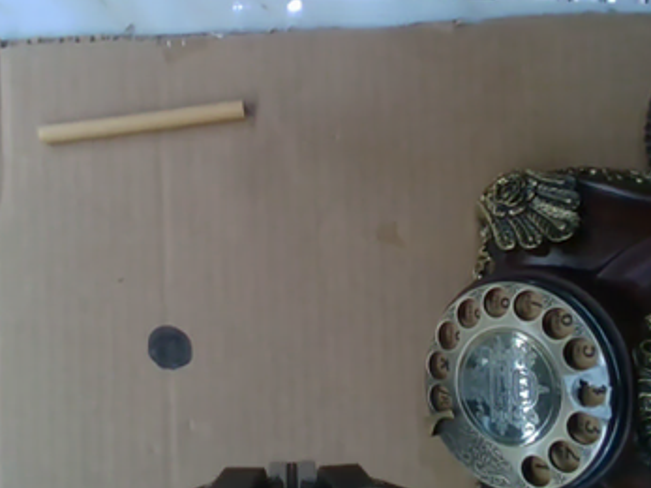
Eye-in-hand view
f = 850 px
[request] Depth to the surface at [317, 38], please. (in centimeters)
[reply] 42.5
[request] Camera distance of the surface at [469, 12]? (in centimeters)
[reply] 43.1
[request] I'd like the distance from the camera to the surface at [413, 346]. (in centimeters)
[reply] 41.9
